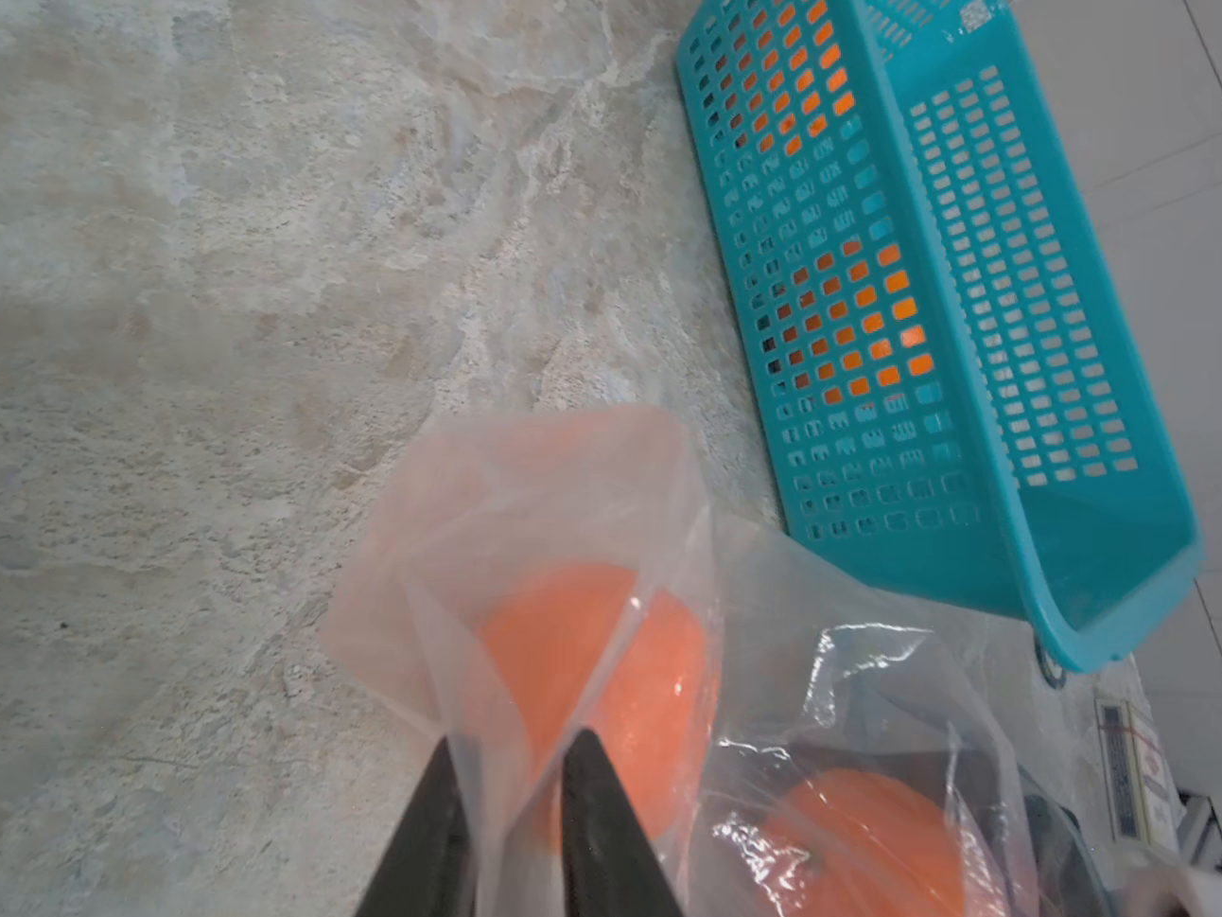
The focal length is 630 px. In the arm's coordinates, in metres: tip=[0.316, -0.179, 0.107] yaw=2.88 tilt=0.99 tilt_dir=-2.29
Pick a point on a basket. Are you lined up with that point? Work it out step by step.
Basket: at (979, 479)
Going straight down, the gripper lands at: (319, 714)
Error right in the image ≈ 0.193 m
Error up in the image ≈ 0.067 m
Image right, in the arm's axes = (cos(yaw), sin(yaw)) = (cos(2.88), sin(2.88)) = (-0.966, 0.259)
Image up, in the arm's axes = (-sin(yaw), cos(yaw)) = (-0.259, -0.966)
Move = error right · image right + error up · image up = 0.193 · (-0.966, 0.259) + 0.067 · (-0.259, -0.966) = (-0.204, -0.015) m
Goal = tip + move = (0.316, -0.179) + (-0.204, -0.015) = (0.112, -0.194) m
Length of the move = √((-0.204)² + (-0.015)²) = 0.205 m
Lined up (within 0.02 m)? 0.205 ≥ 0.02, so no
